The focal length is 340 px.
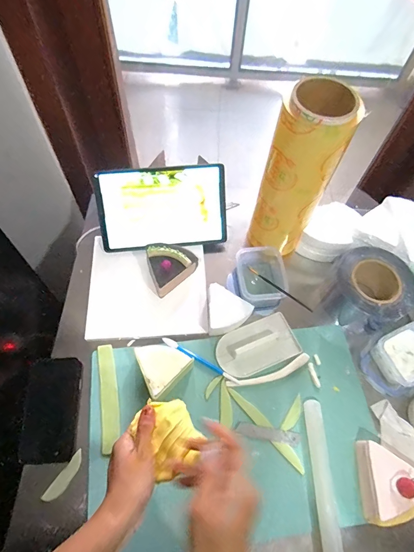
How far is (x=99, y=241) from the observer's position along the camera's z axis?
0.661 m

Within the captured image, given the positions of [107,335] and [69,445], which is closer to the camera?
[69,445]

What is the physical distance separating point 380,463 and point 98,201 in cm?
60.8

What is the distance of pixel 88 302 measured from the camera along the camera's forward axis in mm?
607

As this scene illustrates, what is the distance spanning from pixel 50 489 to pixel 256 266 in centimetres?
48.1

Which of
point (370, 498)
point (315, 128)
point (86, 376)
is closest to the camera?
point (315, 128)

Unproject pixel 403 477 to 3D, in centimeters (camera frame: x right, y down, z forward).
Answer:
(26.1, 26.7, 45.5)

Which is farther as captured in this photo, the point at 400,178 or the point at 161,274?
the point at 400,178

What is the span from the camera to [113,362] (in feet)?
1.862

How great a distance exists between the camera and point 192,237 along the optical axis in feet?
2.160

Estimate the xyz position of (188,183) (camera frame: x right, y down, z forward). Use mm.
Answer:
(-34, -171, 632)

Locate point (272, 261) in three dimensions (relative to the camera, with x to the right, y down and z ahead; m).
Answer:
(0.124, -0.027, 0.654)

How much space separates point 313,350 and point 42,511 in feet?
1.541

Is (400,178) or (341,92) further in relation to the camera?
(400,178)

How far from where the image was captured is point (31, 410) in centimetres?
53.3

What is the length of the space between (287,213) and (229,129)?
162.7 centimetres

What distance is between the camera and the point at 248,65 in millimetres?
1875

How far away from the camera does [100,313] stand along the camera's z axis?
1.978ft

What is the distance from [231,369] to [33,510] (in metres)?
0.338

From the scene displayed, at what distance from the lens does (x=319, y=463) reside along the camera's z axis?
0.512 meters

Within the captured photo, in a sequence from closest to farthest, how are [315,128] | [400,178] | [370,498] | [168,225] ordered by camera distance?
[315,128] < [370,498] < [168,225] < [400,178]

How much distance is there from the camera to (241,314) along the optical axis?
58.3 centimetres

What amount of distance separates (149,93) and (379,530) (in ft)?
7.095
